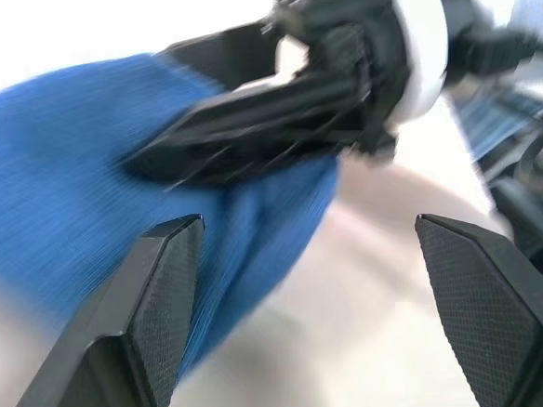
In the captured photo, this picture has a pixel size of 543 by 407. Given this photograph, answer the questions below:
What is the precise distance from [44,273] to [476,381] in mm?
94

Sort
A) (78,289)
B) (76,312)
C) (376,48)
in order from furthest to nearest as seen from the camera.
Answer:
(376,48)
(78,289)
(76,312)

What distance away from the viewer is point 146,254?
0.234 ft

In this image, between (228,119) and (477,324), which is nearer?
(477,324)

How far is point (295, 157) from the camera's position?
11.9cm

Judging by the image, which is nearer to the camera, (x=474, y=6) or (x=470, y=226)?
(x=470, y=226)

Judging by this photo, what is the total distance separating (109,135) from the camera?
10.5 centimetres

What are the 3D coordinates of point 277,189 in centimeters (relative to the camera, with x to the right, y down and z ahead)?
(0.2, -0.5, 12.5)

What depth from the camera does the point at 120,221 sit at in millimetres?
98

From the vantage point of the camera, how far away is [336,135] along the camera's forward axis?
0.122 meters

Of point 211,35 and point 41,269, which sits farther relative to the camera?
point 211,35

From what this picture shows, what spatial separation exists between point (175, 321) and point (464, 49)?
0.130 metres

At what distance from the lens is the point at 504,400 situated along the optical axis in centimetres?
6.3

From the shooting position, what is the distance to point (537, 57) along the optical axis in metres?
0.147

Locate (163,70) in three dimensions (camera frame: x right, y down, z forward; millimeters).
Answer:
(-36, -44, 120)

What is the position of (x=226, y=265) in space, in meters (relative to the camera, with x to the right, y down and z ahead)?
(-0.013, 0.017, 0.104)

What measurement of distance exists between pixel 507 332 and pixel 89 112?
11.3cm

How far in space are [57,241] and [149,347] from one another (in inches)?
1.58

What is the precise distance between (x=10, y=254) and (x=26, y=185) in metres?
0.018

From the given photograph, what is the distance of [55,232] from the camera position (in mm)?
87

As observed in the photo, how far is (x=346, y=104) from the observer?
0.117 meters

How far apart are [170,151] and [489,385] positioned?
0.305 feet

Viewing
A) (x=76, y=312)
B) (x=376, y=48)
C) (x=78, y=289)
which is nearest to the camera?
(x=76, y=312)
